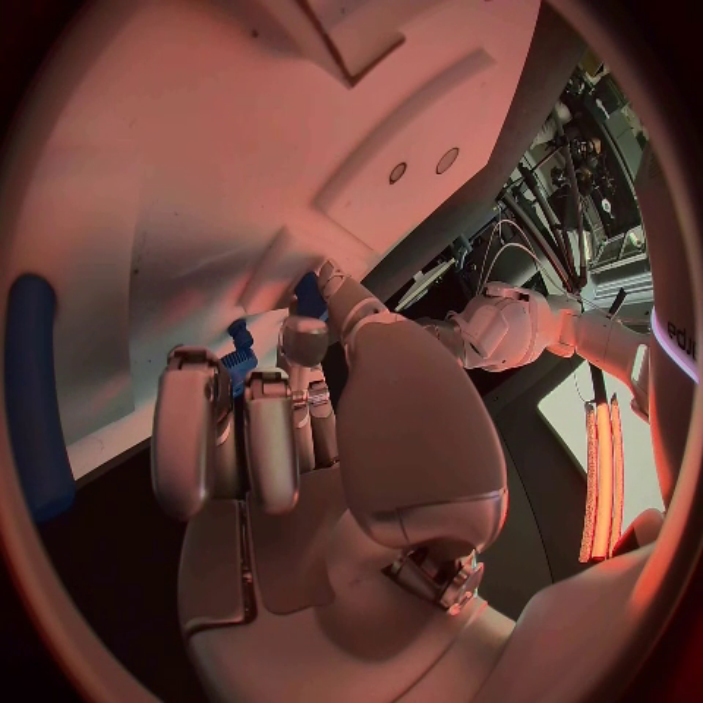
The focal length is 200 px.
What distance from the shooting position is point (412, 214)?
0.519 feet

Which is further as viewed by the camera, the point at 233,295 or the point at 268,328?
the point at 268,328

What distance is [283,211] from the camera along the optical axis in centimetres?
7.8

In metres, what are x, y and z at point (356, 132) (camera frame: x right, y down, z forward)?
(0.005, -0.076, 0.065)

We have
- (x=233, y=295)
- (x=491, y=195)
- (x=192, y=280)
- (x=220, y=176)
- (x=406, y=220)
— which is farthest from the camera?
(x=491, y=195)

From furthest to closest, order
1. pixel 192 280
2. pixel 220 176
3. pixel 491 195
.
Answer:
pixel 491 195, pixel 192 280, pixel 220 176

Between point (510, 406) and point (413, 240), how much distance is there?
273.6 centimetres

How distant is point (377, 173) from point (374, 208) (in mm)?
27

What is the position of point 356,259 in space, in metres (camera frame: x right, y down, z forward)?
(0.009, -0.065, 0.167)

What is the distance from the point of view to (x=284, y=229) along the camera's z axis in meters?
0.088

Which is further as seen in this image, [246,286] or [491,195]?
[491,195]

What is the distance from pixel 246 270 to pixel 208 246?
28 mm

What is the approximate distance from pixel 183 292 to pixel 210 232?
2.7cm

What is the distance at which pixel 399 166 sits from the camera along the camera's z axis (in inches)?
3.47

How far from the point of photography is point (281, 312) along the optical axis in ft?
0.542

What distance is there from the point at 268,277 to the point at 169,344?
0.063m

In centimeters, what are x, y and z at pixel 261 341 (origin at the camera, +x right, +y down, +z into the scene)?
(-8.2, -0.8, 18.1)

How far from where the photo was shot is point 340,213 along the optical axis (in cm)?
9.5

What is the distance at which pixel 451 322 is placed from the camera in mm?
245

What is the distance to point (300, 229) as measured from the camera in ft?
0.307

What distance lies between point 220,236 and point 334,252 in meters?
0.081

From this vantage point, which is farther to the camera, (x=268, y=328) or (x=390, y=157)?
(x=268, y=328)

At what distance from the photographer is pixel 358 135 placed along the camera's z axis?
0.067m
